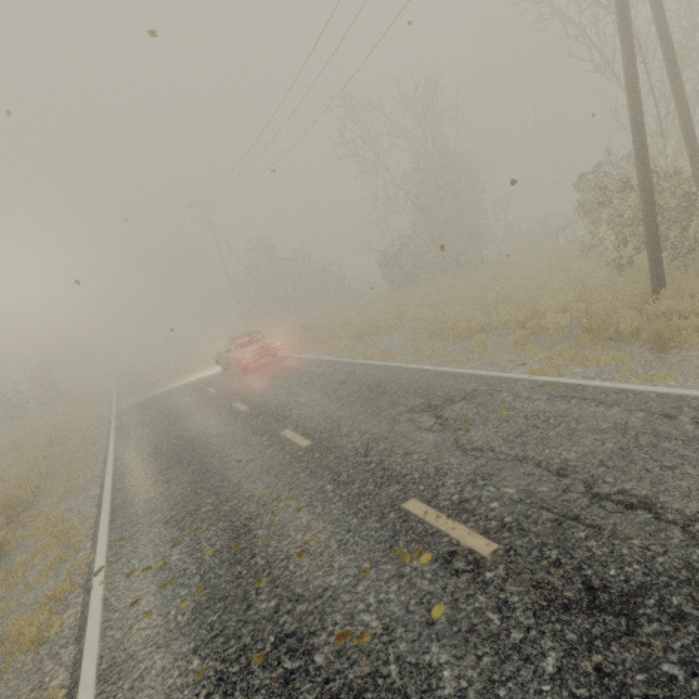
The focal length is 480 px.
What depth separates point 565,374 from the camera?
806 centimetres

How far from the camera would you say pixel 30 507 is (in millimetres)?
12922

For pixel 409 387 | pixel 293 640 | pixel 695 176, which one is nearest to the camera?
pixel 293 640

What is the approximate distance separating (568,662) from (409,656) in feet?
3.80

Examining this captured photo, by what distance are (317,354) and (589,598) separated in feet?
53.1

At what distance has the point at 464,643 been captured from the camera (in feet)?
11.2

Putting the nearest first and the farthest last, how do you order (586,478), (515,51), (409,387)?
(586,478) → (409,387) → (515,51)

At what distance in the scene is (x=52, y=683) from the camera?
5354 mm

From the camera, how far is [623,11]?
9.15 metres

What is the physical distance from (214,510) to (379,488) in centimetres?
297

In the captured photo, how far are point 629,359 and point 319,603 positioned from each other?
642cm

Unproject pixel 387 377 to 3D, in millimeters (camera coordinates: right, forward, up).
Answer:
(953, 11492, -688)

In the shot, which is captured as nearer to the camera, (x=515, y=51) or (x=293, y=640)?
(x=293, y=640)

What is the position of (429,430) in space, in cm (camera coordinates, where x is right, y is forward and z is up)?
(127, 736, -129)

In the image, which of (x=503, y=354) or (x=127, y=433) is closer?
(x=503, y=354)

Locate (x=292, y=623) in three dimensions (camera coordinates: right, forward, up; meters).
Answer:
(-0.52, 4.39, -2.55)

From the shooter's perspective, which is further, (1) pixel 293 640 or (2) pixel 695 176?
(2) pixel 695 176

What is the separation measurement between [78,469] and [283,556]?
1235 centimetres
